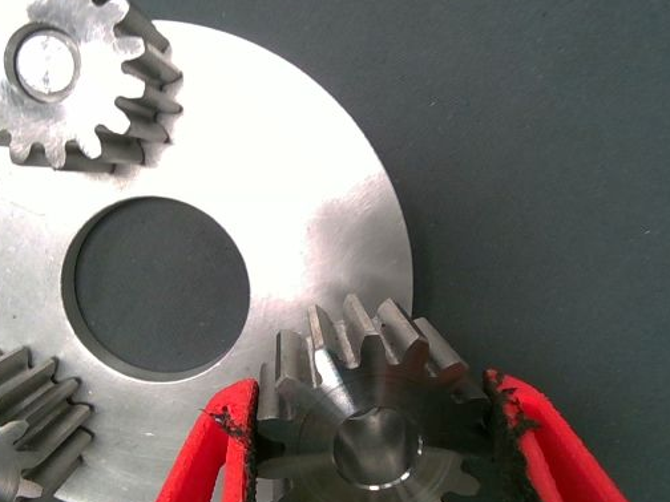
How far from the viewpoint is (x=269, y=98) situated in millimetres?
134

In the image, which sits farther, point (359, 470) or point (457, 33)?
point (457, 33)

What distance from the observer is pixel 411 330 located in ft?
0.294

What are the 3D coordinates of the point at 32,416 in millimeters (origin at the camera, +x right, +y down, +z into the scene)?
(-74, 40, 122)

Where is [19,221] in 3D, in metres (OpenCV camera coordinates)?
(-0.084, -0.008, 0.134)

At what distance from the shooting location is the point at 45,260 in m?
0.137

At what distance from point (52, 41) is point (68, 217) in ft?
0.154

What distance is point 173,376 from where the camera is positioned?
5.71 inches

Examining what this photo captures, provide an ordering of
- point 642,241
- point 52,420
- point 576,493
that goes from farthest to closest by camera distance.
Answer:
point 642,241
point 52,420
point 576,493

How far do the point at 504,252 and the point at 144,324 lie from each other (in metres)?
0.107

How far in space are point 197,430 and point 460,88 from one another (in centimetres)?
11.1

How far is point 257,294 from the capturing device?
140mm

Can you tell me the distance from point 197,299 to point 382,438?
0.075 metres

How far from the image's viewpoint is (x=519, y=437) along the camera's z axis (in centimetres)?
7.7

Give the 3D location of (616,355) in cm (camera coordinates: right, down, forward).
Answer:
(8.6, 3.2, 15.5)

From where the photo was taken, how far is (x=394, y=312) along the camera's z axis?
10.1 centimetres

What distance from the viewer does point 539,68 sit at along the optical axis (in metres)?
0.141

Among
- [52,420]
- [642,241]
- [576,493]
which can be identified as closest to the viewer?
[576,493]

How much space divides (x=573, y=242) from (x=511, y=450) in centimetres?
9.1

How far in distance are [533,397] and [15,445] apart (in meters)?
0.115

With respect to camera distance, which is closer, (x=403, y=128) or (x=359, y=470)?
(x=359, y=470)

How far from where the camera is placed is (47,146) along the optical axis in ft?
0.355
